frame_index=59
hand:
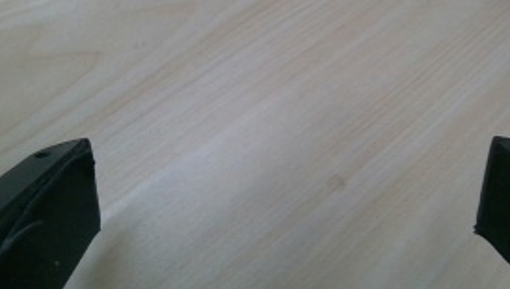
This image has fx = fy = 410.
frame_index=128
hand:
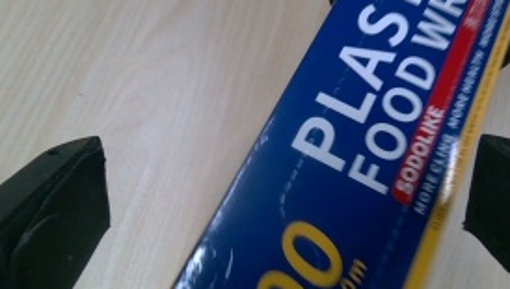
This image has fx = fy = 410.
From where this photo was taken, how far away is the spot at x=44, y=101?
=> Its depth is about 0.219 meters.
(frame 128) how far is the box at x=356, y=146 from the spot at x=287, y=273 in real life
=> That's roughly 0.035 meters.
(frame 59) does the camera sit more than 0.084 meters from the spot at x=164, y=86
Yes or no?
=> Yes.
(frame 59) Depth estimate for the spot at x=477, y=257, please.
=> That's 0.138 meters.
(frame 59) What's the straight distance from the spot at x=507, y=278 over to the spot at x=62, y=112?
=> Straight line: 0.157 meters.
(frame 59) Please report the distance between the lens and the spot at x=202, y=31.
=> Its depth is about 0.152 meters.
